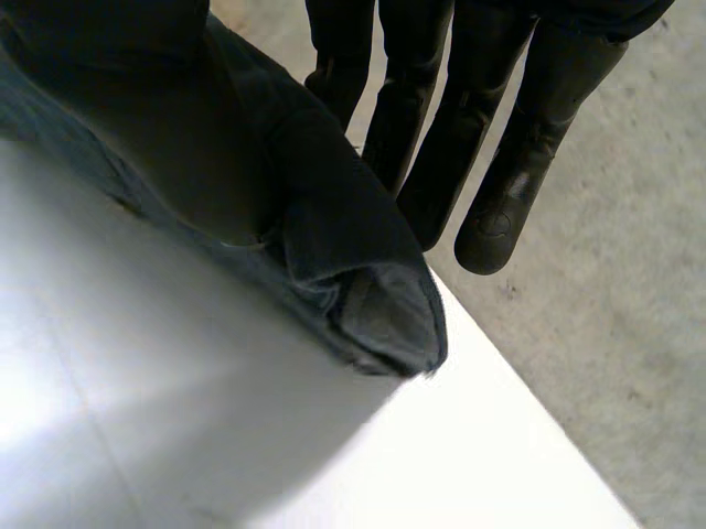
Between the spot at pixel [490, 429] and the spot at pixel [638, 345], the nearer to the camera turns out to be the spot at pixel [490, 429].
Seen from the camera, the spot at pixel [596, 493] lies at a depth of 55 cm.
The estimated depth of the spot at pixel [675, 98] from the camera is 51 cm.
